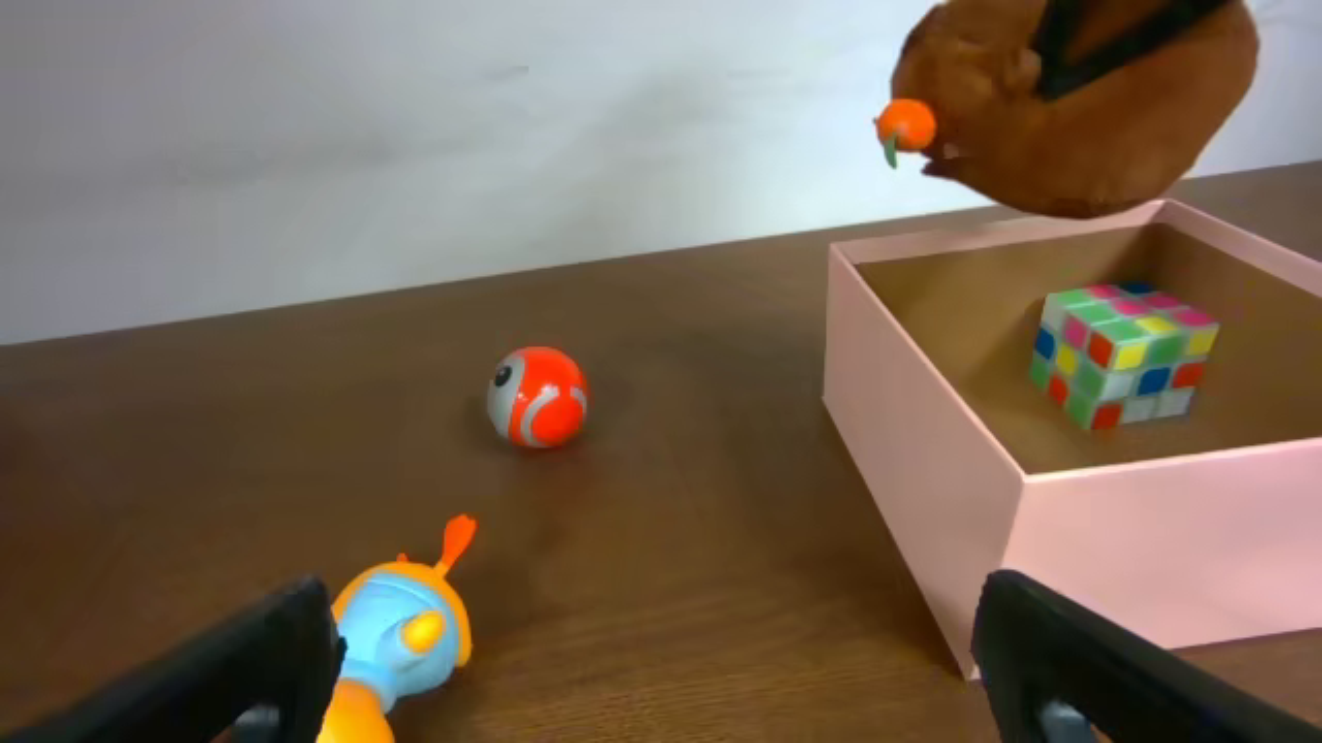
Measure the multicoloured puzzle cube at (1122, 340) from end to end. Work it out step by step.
Real size ≈ 8.6 cm
Edges: (1091, 428), (1143, 284)
Apparent size = √((1143 − 1091)² + (428 − 284)²) = 153 px
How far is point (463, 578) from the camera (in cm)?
32.5
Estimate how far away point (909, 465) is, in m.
0.29
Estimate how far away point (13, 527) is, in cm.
39.6
